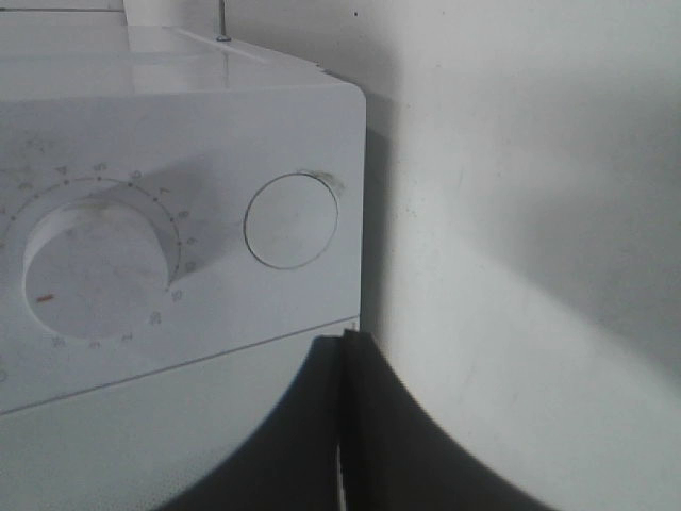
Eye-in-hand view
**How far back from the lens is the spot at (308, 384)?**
I'd say 9.2 cm.

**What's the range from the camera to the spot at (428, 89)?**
Maybe 18.1 cm.

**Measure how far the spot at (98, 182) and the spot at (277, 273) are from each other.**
roughly 6.7 cm

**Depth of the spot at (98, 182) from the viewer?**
Estimated at 15.6 cm.

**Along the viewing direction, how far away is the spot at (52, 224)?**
Somewhere near 14.8 cm.

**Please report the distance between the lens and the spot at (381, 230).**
22.6 cm from the camera.

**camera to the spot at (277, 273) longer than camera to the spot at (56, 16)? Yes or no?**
no

